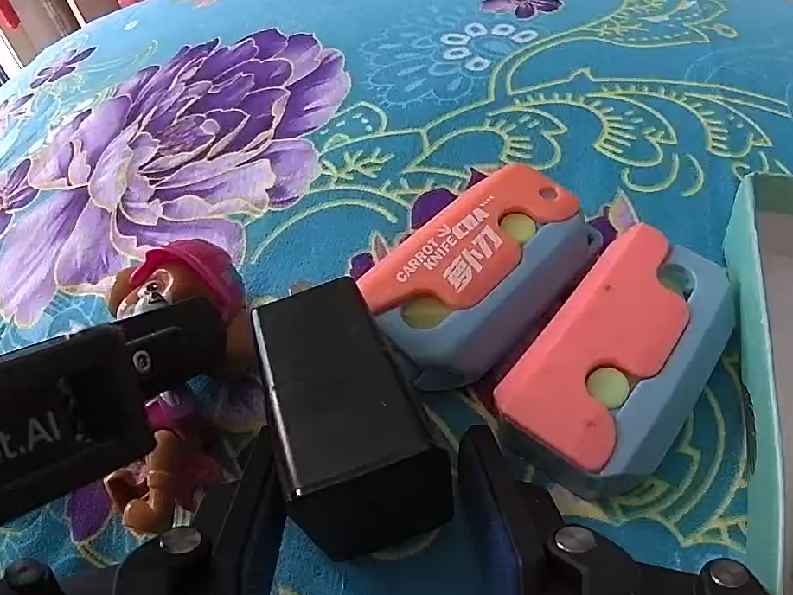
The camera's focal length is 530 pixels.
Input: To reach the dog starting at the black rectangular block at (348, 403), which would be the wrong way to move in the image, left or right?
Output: right
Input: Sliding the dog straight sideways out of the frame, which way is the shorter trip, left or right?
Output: left
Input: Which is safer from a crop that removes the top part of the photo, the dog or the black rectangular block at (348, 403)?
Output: the black rectangular block
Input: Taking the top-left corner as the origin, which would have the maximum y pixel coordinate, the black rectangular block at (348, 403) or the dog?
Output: the black rectangular block
